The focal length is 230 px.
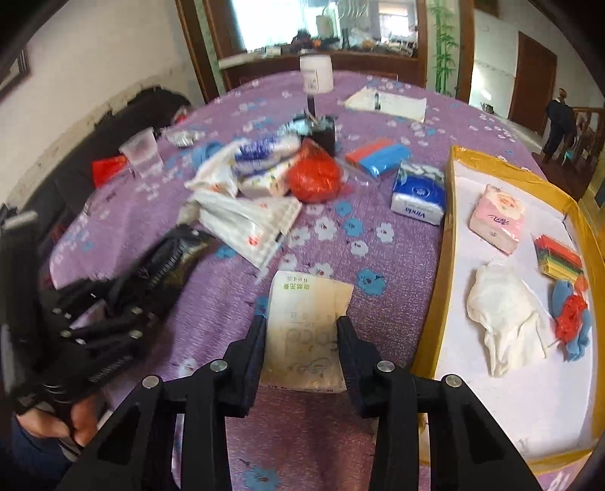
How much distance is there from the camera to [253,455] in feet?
0.34

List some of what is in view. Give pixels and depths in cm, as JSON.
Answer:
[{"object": "cream tissue pack", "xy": [307, 332], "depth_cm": 11.3}, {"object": "yellow-rimmed tray", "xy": [441, 264], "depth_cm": 15.4}]

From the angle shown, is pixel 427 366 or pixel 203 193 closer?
pixel 427 366

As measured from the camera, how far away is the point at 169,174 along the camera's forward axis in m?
0.34

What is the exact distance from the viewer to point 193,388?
2.49 inches

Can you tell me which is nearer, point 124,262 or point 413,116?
point 124,262

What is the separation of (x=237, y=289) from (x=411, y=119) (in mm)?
445

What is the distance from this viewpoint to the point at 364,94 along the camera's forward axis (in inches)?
17.79

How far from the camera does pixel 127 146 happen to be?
30.4 centimetres

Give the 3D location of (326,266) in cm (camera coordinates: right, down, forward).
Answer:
(2.3, 0.4, 18.8)

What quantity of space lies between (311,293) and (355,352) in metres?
0.04

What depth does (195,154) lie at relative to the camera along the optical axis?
0.876 ft

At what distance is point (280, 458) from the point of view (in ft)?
0.33

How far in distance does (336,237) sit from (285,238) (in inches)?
1.82

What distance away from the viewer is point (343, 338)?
9.9 centimetres

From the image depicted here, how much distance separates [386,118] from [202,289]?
43.0cm

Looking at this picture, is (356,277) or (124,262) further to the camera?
(124,262)

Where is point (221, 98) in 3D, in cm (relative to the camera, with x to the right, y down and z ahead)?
(-24.3, -51.2, 56.8)
